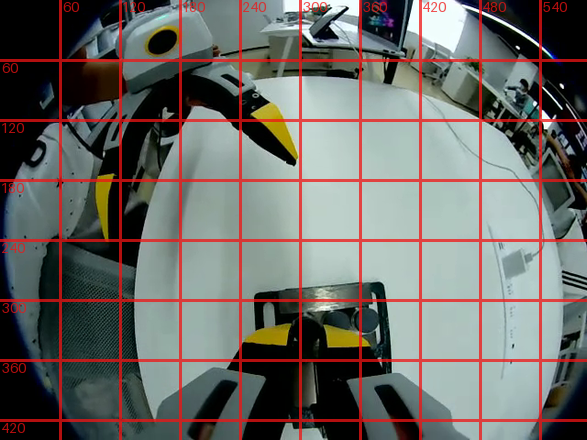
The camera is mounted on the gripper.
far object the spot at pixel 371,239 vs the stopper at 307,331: the spot at pixel 371,239
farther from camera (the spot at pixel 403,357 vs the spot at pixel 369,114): the spot at pixel 369,114
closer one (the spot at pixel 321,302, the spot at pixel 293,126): the spot at pixel 321,302
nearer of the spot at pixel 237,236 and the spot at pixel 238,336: the spot at pixel 238,336
